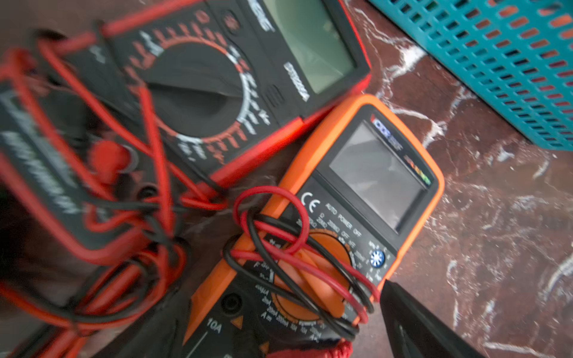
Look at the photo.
To come in line with the gripper, the red-black meter at pixel (235, 77) has to travel across the image to the right.
Left/right direction to push the red-black meter at pixel (235, 77) to the orange multimeter at pixel (357, 197): right.
The vertical direction in the picture that takes the orange multimeter at pixel (357, 197) to the red-black meter at pixel (235, 77) is up.
